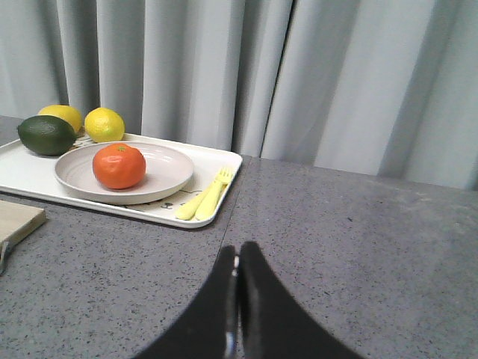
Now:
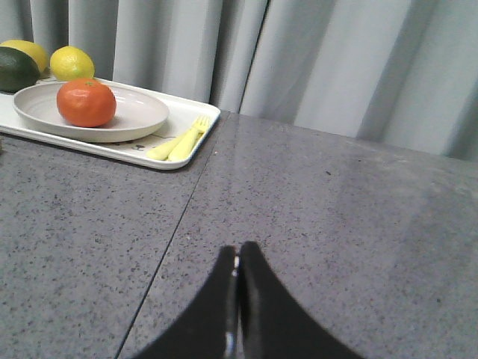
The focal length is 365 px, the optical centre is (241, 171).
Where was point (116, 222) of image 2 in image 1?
[149, 290]
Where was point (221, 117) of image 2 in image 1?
[243, 164]
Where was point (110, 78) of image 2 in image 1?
[139, 131]
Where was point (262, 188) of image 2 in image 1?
[285, 242]
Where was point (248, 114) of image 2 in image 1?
[269, 157]
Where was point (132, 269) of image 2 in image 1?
hidden
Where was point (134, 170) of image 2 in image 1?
[164, 230]
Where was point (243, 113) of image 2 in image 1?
[264, 157]
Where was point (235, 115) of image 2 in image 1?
[257, 160]
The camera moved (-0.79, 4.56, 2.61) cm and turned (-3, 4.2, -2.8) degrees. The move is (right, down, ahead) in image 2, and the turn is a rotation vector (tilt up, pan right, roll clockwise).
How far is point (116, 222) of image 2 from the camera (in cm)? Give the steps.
Same point in image 1: (149, 290)
Lens distortion: small
Corrected for the turn = (149, 290) rotated by (3, -4.2, 2.8) degrees = (116, 266)
Disparity in y = 266 - 222 = 44 px
Pixels from centre = 266 - 171 = 95 px
Depth = (focal length * move down - pixels from centre * move ahead) / disparity = (365 * 4.56 - 95 * 2.61) / 44 = (1664.4 - 247.95) / 44 = 1416.45 / 44 = 32.2 cm
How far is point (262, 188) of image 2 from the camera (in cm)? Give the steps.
Same point in image 1: (285, 242)
Lens distortion: small
Corrected for the turn = (285, 242) rotated by (3, -4.2, 2.8) degrees = (255, 223)
Disparity in y = 223 - 188 = 35 px
Pixels from centre = 223 - 171 = 52 px
Depth = (focal length * move down - pixels from centre * move ahead) / disparity = (365 * 4.56 - 52 * 2.61) / 35 = (1664.4 - 135.72) / 35 = 1528.68 / 35 = 43.7 cm
